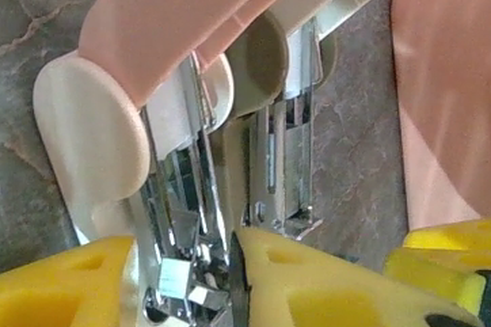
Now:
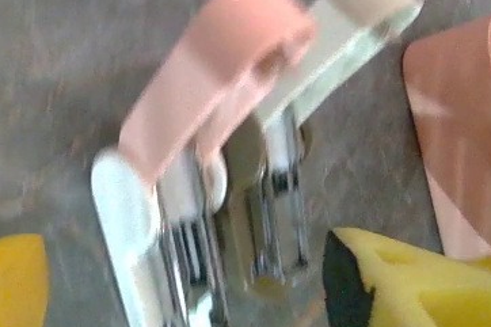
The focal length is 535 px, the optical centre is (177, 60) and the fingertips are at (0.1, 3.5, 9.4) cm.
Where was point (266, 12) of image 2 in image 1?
out of view
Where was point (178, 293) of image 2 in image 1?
[165, 243]
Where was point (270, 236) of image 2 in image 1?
[272, 178]
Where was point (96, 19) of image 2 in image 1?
out of view
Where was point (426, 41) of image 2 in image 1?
out of view
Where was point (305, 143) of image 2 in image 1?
[324, 65]
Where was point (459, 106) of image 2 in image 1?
[451, 55]
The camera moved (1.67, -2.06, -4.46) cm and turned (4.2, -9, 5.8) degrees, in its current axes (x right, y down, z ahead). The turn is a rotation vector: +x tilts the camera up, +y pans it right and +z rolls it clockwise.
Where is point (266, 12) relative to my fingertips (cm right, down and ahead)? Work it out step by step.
Match in image 1: out of view, so can't triangulate
Estimated depth ~ 9.9 cm
Right of the camera = (x - centre x) * depth / focal length = (266 - 177) * 9.9 / 535 = 1.6 cm
Down from the camera = (y - centre y) * depth / focal length = (12 - 60) * 9.9 / 535 = -0.9 cm
From the fingertips = (right, down, depth) - fingertips = (1.6, -0.9, 9.9) - (0.1, 3.5, 9.4) = (1.5, -4.4, 0.5) cm
If I closed now, would that point be between the fingertips? no
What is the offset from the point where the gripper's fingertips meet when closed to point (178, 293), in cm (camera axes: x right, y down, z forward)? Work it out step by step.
Match in image 1: (165, 243)
Lens distortion: small
Corrected for the turn = (165, 243) rotated by (-4.2, 9, -5.8) degrees = (272, 286)
Disparity in x = 272 - 178 = 94 px
Pixels from centre = 272 - 177 = 95 px
Depth = (focal length * move right - pixels from centre * move ahead) / disparity = (535 * 1.67 - 95 * (-4.46)) / 94 = (893.45 - (-423.7)) / 94 = 1317.15 / 94 = 14.0 cm
Right of the camera = (x - centre x) * depth / focal length = (178 - 177) * 14.0 / 535 = 0.0 cm
Down from the camera = (y - centre y) * depth / focal length = (293 - 60) * 14.0 / 535 = 6.1 cm
From the fingertips = (right, down, depth) - fingertips = (0.0, 6.1, 14.0) - (0.1, 3.5, 9.4) = (-0.1, 2.6, 4.6) cm
If I closed now, would that point be between the fingertips? no
